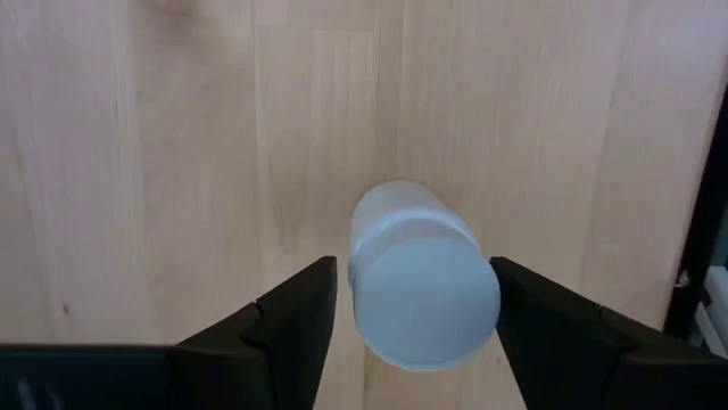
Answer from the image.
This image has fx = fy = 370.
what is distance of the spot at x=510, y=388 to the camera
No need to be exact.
Close to 183 millimetres.

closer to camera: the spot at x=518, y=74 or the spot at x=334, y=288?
That would be the spot at x=334, y=288.

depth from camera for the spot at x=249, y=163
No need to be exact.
I'd estimate 150 millimetres.

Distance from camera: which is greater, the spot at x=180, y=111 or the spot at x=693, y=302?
The more distant is the spot at x=693, y=302.

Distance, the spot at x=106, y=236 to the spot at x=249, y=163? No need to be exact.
Approximately 67 millimetres.

